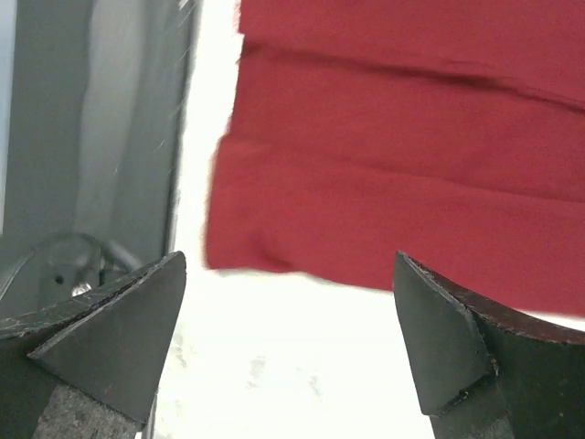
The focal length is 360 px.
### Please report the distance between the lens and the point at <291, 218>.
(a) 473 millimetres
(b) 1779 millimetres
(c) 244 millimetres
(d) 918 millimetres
c

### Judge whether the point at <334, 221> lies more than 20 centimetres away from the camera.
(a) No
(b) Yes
b

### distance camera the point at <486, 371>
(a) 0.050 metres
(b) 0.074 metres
b

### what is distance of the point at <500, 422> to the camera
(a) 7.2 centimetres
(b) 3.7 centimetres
a

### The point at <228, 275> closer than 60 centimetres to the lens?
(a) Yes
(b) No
a

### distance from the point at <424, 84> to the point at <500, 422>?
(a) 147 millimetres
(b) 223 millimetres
b

